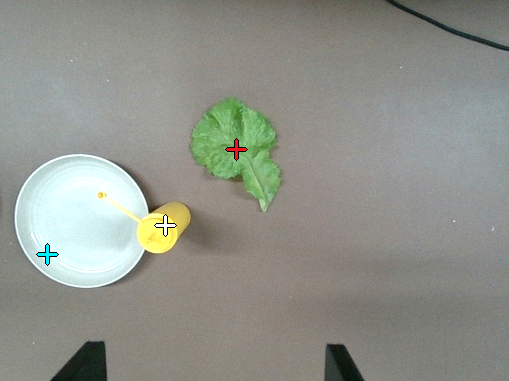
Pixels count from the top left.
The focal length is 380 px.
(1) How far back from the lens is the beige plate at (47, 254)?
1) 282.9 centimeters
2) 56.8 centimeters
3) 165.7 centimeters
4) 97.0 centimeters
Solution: 2) 56.8 centimeters
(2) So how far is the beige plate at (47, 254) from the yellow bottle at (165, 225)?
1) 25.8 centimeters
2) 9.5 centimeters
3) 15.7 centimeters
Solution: 1) 25.8 centimeters
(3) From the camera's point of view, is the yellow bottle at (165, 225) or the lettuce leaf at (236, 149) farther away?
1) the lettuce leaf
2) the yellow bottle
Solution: 1) the lettuce leaf
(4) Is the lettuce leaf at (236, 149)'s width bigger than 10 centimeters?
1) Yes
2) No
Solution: 1) Yes
